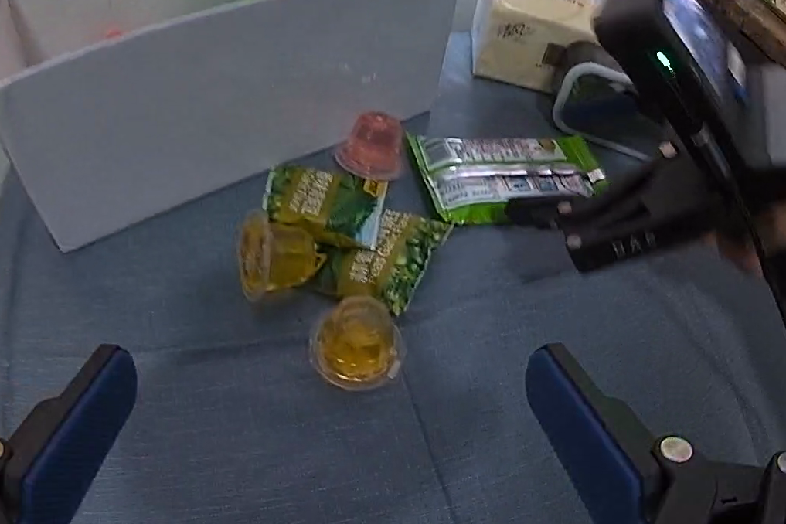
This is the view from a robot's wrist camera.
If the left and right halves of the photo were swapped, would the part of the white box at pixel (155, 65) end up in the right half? Yes.
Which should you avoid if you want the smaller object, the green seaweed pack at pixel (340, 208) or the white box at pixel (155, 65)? The white box.
